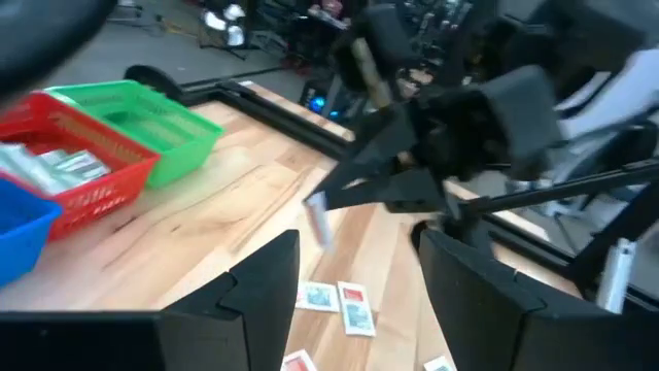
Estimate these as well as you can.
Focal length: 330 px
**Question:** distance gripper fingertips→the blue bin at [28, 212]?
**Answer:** 257 mm.

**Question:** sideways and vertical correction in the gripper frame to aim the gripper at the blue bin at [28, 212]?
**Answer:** Left by 226 mm, down by 41 mm.

